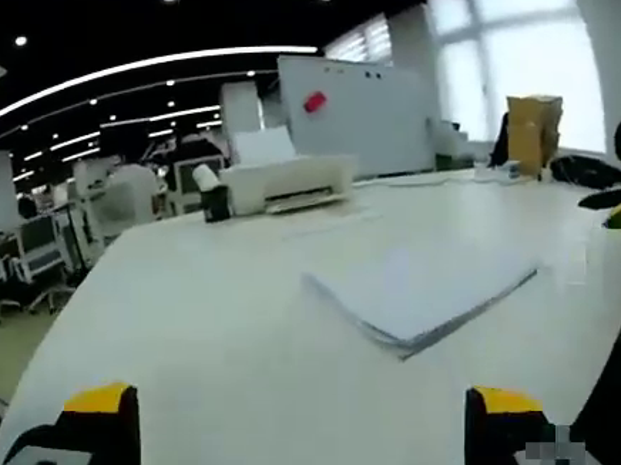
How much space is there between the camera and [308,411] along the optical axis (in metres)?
0.184

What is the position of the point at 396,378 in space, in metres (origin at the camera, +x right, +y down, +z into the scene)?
(0.068, 0.112, 0.206)

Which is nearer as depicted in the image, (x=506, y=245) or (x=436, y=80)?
(x=506, y=245)

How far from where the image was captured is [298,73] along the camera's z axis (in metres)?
1.182

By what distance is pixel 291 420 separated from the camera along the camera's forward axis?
0.580ft

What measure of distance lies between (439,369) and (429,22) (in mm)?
3441

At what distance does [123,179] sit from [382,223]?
85.57 inches

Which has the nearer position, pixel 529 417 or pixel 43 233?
pixel 529 417

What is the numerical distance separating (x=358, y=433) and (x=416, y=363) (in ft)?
0.276

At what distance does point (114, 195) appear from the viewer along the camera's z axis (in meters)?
2.054

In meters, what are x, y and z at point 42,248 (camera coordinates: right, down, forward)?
(-2.285, 0.083, 1.802)

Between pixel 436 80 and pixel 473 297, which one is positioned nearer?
pixel 473 297

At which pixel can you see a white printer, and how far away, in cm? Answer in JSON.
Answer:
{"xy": [289, 181], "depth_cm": 90.8}

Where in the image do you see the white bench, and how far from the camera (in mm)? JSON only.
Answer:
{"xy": [241, 380], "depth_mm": 221}

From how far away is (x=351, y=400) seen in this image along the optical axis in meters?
0.191

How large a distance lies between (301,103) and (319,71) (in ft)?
0.634

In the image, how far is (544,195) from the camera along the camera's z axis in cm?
81.5

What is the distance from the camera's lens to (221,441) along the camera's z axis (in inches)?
6.23

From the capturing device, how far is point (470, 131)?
2.461 m
